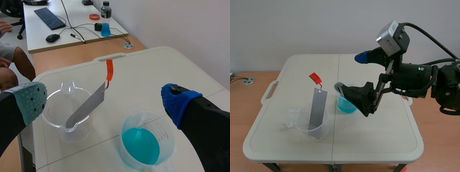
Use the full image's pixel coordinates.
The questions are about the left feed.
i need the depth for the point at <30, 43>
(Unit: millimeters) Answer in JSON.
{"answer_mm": 871}
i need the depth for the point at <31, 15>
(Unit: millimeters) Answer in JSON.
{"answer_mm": 1130}
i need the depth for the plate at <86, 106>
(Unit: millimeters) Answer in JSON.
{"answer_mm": 259}
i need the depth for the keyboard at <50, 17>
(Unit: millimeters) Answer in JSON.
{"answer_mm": 1088}
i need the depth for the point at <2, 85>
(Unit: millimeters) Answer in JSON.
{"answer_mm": 935}
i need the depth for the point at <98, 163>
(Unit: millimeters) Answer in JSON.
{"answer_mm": 274}
